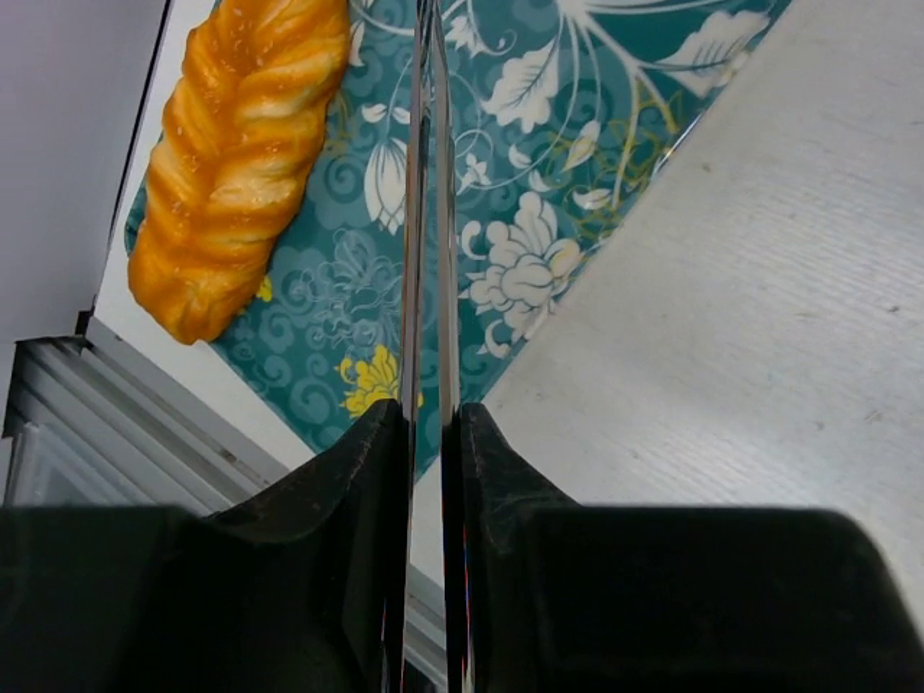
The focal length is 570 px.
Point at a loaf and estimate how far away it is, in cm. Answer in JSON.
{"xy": [264, 64], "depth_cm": 29.0}
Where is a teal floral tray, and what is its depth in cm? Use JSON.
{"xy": [575, 93], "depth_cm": 26.3}
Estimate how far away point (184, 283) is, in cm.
32.8
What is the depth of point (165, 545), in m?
0.033
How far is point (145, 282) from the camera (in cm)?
33.5
